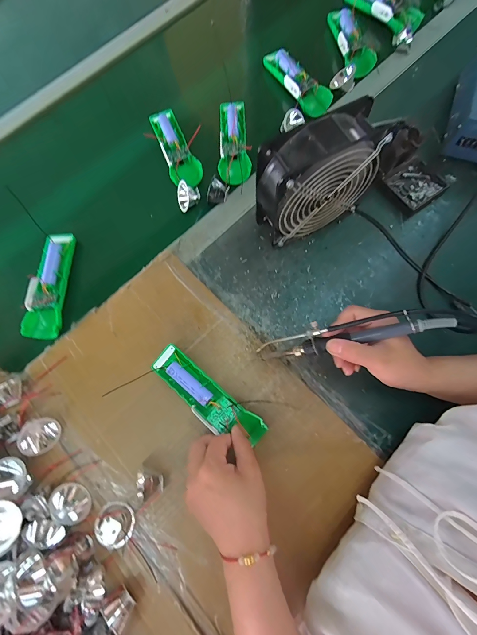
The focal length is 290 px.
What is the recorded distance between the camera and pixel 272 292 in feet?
1.362

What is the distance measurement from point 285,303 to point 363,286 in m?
0.112

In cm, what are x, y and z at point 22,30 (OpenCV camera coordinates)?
(-44.2, -58.7, 59.6)

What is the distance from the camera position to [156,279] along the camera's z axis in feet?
1.379

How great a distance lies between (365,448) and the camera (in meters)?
0.342

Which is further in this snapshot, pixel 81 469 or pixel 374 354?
pixel 81 469

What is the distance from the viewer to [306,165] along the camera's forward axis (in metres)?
0.296

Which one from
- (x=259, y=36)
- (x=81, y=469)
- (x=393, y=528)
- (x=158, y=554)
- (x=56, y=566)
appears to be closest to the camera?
(x=393, y=528)

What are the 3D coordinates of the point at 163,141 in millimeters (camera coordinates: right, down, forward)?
(-118, -278, 461)

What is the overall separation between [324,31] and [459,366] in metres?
0.581

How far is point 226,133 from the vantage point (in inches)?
17.97

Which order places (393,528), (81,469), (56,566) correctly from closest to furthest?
(393,528), (56,566), (81,469)

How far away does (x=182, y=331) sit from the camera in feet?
1.314

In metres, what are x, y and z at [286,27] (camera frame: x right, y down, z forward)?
(0.089, -0.545, 0.547)

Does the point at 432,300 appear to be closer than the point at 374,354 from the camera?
No

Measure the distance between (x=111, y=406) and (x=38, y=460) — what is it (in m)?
0.101

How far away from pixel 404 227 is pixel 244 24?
602 millimetres

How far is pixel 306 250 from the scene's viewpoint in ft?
1.401

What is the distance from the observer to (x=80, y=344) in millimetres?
400

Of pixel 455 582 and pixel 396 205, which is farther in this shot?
pixel 396 205

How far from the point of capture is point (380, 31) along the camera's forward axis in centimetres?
47.1

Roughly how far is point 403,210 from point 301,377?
0.286 metres

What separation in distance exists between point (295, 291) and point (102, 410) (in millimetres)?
304
